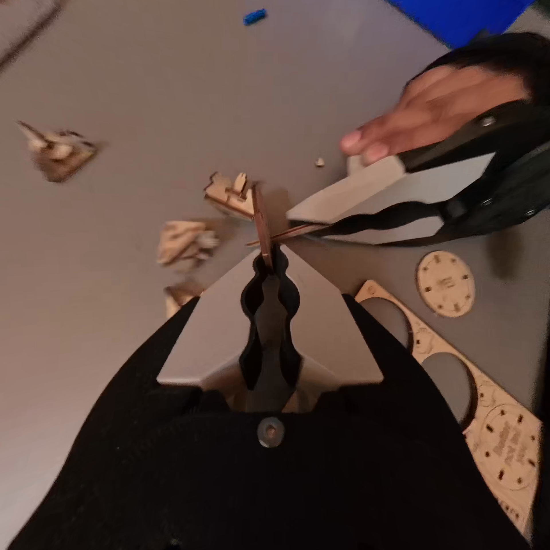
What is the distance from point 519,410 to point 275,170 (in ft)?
0.831

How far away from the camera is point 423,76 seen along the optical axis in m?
0.147

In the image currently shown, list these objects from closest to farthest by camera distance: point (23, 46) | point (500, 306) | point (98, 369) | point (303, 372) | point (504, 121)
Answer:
point (303, 372)
point (504, 121)
point (98, 369)
point (23, 46)
point (500, 306)

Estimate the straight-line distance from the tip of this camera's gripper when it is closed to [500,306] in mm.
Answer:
195

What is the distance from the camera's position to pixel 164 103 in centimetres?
16.5

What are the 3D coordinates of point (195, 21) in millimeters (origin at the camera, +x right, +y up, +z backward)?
(-64, 203, -185)

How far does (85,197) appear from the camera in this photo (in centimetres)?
14.0

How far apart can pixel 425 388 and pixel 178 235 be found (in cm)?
12.5

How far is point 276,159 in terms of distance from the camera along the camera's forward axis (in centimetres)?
17.5

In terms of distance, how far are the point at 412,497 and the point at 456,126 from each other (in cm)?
16.0

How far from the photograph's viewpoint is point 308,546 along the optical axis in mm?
37

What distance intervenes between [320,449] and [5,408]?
0.156 m

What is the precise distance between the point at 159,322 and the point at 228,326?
0.074 meters

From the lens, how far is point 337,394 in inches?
2.38

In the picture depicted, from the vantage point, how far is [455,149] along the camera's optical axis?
0.343ft

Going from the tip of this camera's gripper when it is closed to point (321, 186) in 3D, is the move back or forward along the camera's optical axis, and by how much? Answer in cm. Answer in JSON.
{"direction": "forward", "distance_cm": 2.6}

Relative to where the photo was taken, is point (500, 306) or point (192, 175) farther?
point (500, 306)

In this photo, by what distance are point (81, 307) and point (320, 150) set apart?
0.195 meters

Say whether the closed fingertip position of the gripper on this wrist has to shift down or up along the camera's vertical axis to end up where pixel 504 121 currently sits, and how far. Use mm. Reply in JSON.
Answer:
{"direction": "up", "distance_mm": 51}

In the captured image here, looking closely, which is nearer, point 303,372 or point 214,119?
point 303,372

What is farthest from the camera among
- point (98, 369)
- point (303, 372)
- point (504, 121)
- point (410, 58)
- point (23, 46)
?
point (410, 58)

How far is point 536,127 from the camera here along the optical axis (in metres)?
0.099

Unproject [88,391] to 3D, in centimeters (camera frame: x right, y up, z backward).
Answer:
(-9.7, -6.1, -12.0)

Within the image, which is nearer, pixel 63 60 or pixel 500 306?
pixel 63 60

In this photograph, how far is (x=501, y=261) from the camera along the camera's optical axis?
0.202 meters

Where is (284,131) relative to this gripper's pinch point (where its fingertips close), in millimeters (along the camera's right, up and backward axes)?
(8, 99, -30)

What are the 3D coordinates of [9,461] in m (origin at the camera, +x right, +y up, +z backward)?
(-0.124, -0.087, -0.108)
